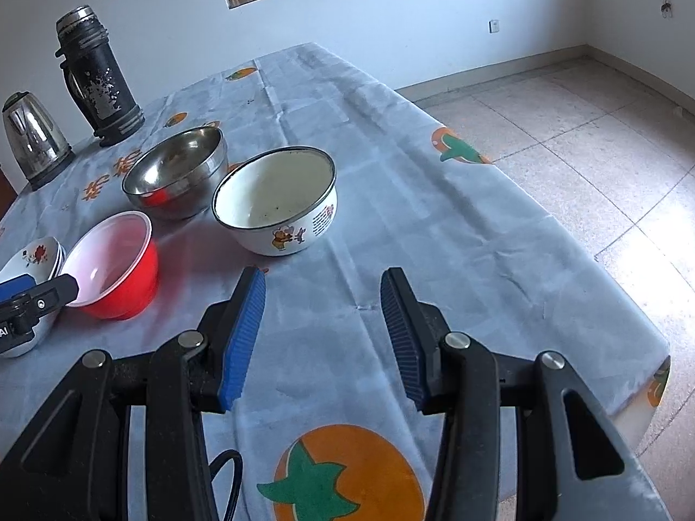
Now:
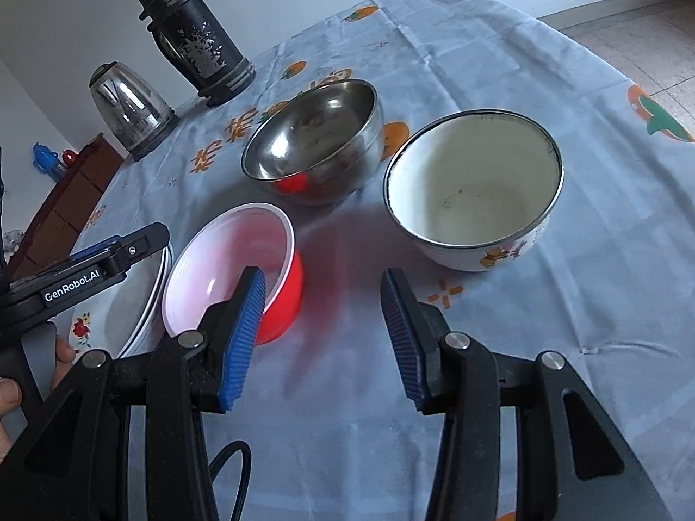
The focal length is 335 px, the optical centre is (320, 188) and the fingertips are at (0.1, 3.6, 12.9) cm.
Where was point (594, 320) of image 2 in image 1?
[367, 286]
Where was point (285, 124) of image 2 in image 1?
[157, 159]
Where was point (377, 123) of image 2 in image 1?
[219, 156]
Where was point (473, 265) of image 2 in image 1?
[271, 248]
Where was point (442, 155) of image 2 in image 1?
[263, 180]
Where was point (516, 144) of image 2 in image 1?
[313, 170]
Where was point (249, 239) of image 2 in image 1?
[123, 239]
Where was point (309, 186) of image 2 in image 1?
[168, 201]
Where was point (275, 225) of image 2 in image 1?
[141, 225]
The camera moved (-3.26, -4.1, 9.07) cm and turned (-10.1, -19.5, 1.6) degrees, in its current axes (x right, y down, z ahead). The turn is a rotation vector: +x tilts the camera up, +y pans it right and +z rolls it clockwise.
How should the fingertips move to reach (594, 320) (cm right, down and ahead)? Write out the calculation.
In image 1: (367, 286)
Lens distortion: too large to triangulate
Depth by eye ≈ 12.0 cm
Right of the camera ≈ 14.3 cm
Down from the camera ≈ 6.9 cm
From the fingertips = (right, down, depth) - fingertips = (14.3, 6.9, 12.0) - (0.1, 3.6, 12.9) = (14.2, 3.3, -0.9) cm
Between the fingers? no
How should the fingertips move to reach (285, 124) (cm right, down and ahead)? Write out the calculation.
In image 1: (157, 159)
Lens distortion: too large to triangulate
Depth by eye ≈ 31.8 cm
Right of the camera = (x - centre x) × depth / focal length = (285 - 320) × 31.8 / 335 = -3.3 cm
Down from the camera = (y - centre y) × depth / focal length = (124 - 188) × 31.8 / 335 = -6.1 cm
From the fingertips = (right, down, depth) - fingertips = (-3.3, -6.1, 31.8) - (0.1, 3.6, 12.9) = (-3.4, -9.7, 18.9) cm
Between the fingers? no
